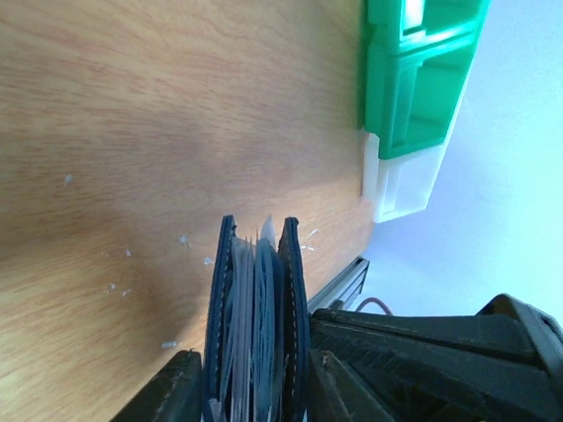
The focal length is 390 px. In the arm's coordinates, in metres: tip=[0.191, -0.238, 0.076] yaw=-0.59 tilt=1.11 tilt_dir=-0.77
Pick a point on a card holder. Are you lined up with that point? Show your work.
Card holder: at (256, 343)
Where the gripper would land if it went straight down: (241, 365)
Error right in the image ≈ 0.007 m
Error up in the image ≈ 0.000 m
Image right, in the arm's axes = (cos(yaw), sin(yaw)) = (cos(-0.59), sin(-0.59)) = (0.831, -0.556)
Image up, in the arm's axes = (-sin(yaw), cos(yaw)) = (0.556, 0.831)
Move = error right * image right + error up * image up = 0.007 * (0.831, -0.556) + 0.000 * (0.556, 0.831) = (0.006, -0.004) m
Target = tip + move = (0.191, -0.238) + (0.006, -0.004) = (0.197, -0.242) m
Distance to move = sqrt(0.006^2 + (-0.004)^2) = 0.007 m
Lined up (within 0.02 m)? 0.007 < 0.02, so yes
